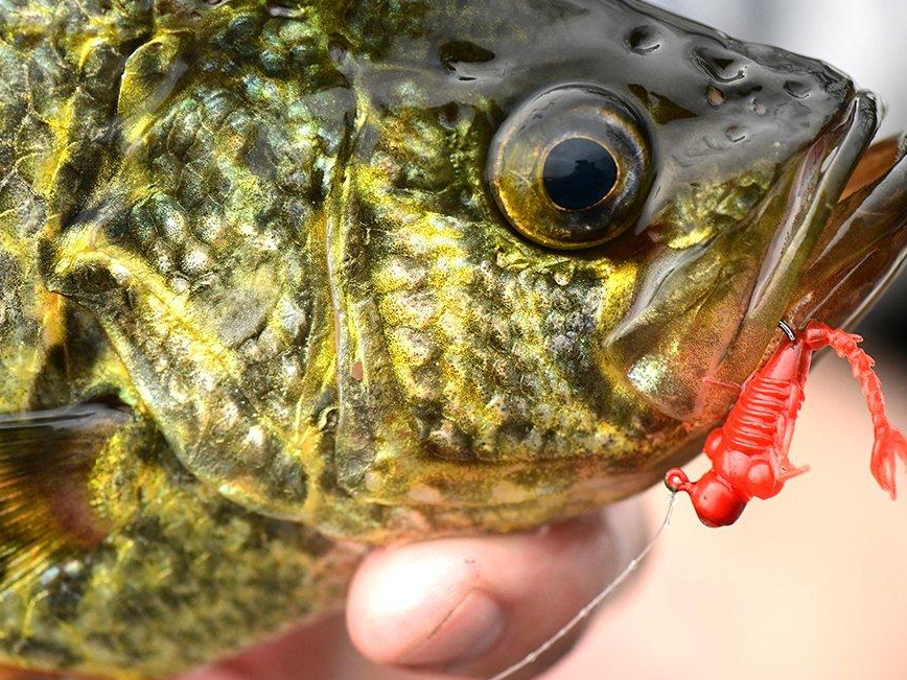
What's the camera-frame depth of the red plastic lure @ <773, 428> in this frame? 18.7cm
